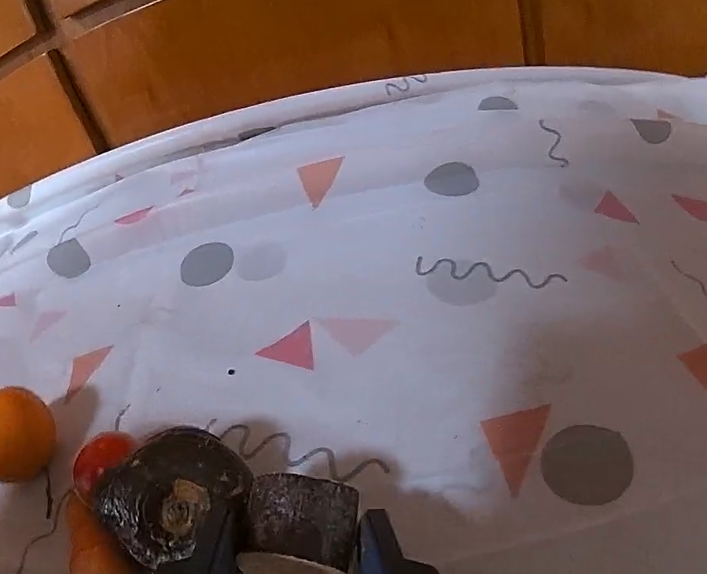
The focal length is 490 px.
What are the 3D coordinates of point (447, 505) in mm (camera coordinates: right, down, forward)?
(29, 62, 128)

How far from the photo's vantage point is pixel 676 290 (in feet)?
0.601

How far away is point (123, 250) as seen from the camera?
0.266 metres

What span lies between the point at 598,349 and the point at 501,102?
241 mm

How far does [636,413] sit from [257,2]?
0.368m

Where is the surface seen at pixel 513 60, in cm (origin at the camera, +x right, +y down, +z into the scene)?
(13.9, -20.0, 36.9)

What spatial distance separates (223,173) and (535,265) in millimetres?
217

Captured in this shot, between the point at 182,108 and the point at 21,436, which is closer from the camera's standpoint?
the point at 21,436

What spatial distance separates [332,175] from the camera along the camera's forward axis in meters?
0.256

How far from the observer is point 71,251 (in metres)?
0.265

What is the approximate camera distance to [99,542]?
0.112 metres

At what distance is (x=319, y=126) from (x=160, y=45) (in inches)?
6.04

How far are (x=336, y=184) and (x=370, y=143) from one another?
75mm

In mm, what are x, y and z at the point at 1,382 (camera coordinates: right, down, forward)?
(-188, 42, 207)

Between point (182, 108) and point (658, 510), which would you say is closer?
point (658, 510)

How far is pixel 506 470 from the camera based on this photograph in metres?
0.134

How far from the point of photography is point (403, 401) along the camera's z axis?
162 mm

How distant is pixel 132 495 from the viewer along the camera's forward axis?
0.114m

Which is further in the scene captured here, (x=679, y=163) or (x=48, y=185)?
(x=48, y=185)

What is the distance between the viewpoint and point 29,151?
376 millimetres

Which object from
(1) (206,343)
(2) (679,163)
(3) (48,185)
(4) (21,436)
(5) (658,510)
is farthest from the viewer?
(3) (48,185)

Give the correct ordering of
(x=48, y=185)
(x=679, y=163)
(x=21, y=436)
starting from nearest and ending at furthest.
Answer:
(x=21, y=436) → (x=679, y=163) → (x=48, y=185)

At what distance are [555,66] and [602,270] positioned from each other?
10.34 inches
